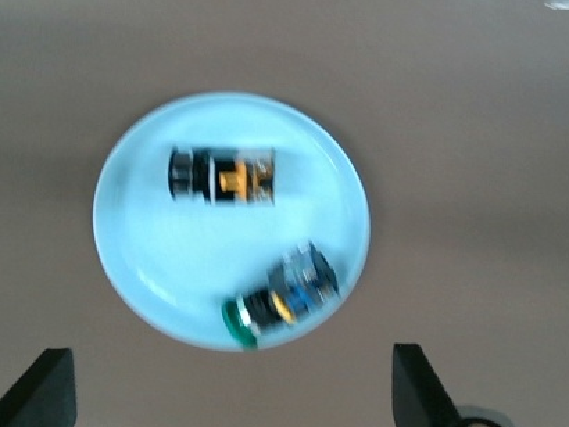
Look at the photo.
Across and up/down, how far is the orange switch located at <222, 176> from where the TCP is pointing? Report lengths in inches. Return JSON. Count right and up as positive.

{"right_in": -0.8, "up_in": 1.3}

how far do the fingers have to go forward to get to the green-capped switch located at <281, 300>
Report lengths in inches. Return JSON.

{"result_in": 7.5}

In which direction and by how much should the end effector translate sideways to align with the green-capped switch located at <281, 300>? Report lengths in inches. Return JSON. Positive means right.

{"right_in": 0.7}

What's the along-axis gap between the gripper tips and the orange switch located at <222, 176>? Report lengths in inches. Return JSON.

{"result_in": 6.9}

